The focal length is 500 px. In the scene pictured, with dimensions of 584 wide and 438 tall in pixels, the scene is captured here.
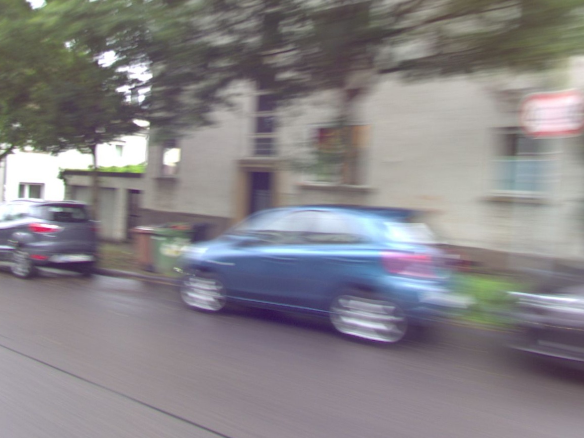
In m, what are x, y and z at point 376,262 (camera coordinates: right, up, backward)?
(0.87, -0.44, -5.59)

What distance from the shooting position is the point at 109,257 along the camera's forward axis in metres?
12.6

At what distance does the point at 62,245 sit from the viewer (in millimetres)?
9818

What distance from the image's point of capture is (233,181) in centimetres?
1470

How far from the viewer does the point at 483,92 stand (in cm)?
1100

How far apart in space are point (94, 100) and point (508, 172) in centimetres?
1021

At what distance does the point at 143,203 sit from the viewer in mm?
16849

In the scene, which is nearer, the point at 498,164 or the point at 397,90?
the point at 498,164

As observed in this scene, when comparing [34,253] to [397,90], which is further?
[397,90]

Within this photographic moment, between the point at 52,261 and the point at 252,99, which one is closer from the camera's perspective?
the point at 52,261

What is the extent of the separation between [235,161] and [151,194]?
381 centimetres

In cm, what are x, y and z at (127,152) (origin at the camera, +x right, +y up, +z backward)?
(-1043, 408, -3051)

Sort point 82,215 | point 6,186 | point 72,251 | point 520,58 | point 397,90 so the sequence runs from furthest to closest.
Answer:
point 6,186, point 397,90, point 82,215, point 72,251, point 520,58

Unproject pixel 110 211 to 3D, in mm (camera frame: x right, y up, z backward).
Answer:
(-6852, 231, -18296)

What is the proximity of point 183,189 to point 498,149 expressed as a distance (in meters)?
9.05

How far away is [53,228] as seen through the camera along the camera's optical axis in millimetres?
9639

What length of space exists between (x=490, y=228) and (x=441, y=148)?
6.23ft

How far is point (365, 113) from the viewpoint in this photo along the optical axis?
12.4 metres

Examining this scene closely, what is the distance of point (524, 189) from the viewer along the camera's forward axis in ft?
35.6

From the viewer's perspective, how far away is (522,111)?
10631 millimetres

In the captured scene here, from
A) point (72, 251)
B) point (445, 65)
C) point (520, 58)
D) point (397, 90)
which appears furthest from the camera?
point (397, 90)

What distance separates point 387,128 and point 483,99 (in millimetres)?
2093

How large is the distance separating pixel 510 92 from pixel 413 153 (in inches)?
87.1
